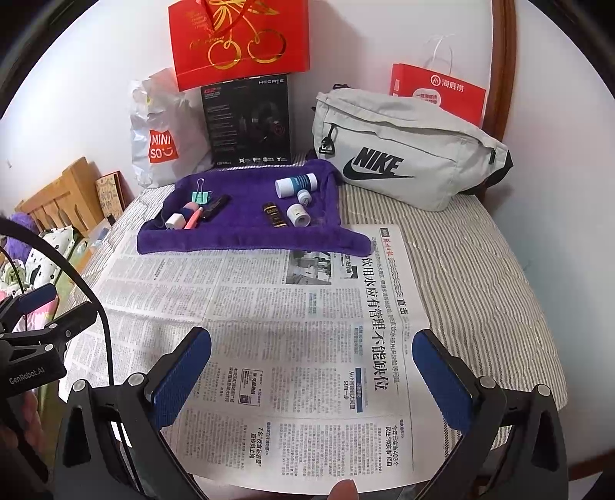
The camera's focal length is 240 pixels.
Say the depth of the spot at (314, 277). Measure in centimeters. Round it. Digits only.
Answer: 32
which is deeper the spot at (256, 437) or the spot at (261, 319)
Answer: spot at (261, 319)
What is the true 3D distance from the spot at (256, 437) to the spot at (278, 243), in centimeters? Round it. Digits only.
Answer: 26
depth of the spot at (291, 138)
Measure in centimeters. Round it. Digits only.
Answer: 53
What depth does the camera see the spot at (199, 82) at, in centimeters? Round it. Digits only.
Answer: 38
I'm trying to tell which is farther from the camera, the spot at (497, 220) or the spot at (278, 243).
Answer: spot at (497, 220)
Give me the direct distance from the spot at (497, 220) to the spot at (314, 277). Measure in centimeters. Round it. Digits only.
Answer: 60
